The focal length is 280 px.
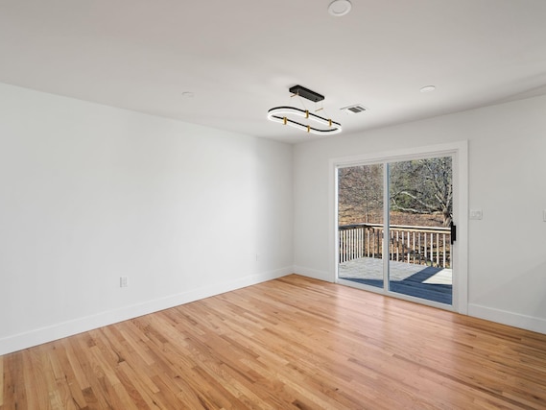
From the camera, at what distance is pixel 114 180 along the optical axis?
3.29 metres

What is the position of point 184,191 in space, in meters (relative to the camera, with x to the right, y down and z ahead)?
(-1.21, -0.19, 3.88)

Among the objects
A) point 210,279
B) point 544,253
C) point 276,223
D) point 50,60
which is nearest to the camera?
point 50,60

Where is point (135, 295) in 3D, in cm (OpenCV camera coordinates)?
(-166, 110, 345)

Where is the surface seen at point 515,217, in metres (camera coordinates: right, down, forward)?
(2.66, 0.14, 2.98)

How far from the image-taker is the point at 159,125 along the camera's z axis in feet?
11.9

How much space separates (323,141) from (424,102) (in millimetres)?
1976

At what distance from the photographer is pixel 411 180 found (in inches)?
153

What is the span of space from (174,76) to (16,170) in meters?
1.77

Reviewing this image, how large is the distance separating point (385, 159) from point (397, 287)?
1.94 meters

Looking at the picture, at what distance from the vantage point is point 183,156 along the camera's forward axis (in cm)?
387

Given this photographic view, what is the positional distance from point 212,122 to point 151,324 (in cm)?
265

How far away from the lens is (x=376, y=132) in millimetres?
4153

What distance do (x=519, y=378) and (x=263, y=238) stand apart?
3.57 metres

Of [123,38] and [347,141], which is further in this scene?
[347,141]

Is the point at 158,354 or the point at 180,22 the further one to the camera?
the point at 158,354

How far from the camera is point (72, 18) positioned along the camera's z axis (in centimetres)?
172

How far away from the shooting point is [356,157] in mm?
4375

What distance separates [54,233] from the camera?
2.91 meters

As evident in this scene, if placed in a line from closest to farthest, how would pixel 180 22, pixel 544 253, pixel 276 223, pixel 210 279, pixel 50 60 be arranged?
1. pixel 180 22
2. pixel 50 60
3. pixel 544 253
4. pixel 210 279
5. pixel 276 223

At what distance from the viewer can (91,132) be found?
313cm

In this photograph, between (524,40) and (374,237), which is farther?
(374,237)

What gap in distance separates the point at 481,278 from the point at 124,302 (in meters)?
4.22
